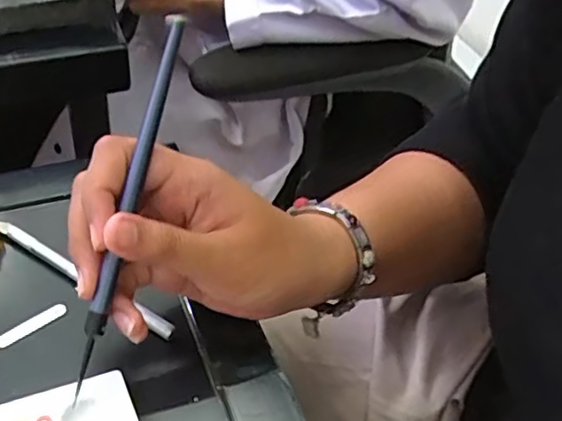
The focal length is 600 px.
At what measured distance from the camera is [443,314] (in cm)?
42.2

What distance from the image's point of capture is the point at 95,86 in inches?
15.15

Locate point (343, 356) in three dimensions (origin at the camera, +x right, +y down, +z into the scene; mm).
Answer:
(39, 96, 400)

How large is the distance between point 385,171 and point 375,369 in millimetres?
126

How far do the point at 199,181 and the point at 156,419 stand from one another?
0.11 meters

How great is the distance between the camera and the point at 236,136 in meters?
0.73

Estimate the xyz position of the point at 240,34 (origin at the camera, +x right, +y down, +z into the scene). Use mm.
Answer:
(-41, -162, 580)

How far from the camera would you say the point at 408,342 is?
15.99 inches

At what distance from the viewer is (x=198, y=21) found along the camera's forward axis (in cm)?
68.0

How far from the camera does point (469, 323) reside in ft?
1.38

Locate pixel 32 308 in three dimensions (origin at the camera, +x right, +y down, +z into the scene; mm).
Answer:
(-126, 50, 285)

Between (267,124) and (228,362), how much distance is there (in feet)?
1.54

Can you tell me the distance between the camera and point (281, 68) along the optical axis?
603 millimetres

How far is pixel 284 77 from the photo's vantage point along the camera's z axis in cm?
60.6

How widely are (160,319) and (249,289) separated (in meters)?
0.06

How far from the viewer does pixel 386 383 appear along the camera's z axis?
1.291ft

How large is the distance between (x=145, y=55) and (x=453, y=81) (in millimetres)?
347
